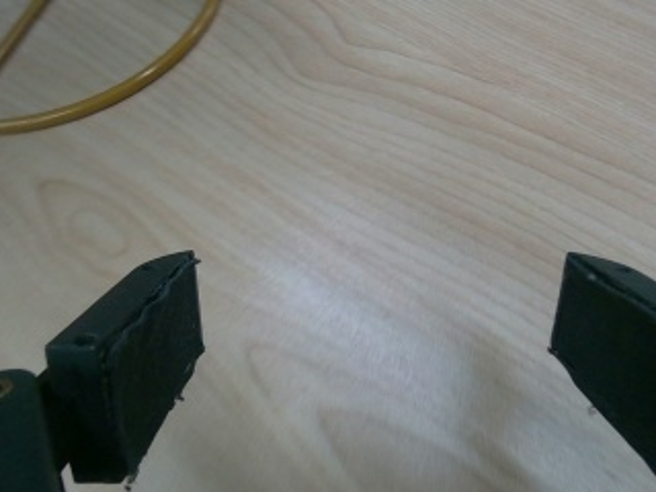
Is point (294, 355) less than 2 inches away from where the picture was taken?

no

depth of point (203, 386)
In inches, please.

Its depth is about 5.0 inches.

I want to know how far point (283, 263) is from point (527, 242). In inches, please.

approx 3.1 inches

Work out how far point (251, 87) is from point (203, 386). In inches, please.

approx 4.4 inches

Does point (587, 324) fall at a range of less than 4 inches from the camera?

yes

